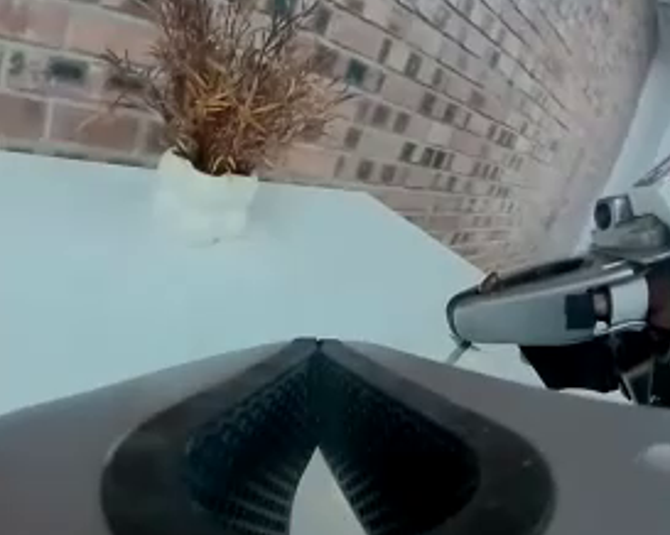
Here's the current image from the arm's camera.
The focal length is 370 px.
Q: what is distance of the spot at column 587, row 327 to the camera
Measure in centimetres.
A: 17.9 cm
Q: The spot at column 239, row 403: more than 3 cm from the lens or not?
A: yes
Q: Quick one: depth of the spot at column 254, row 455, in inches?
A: 3.3 in
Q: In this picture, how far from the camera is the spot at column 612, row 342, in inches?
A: 7.9 in
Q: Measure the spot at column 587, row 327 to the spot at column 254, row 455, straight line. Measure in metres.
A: 0.176 m
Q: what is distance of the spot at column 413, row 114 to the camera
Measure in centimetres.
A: 74.8 cm
